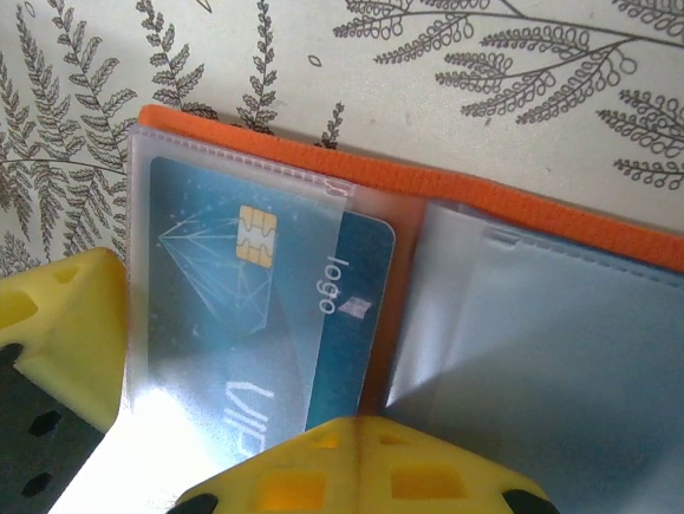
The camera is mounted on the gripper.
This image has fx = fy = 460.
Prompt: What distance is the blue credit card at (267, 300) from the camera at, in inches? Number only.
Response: 3.6

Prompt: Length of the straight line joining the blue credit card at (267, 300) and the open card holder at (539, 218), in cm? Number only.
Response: 5.2

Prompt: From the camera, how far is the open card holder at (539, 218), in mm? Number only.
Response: 72

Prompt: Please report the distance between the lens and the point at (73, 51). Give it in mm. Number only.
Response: 127

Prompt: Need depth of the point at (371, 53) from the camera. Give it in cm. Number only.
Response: 8.5

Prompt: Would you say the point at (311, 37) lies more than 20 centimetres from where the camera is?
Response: No

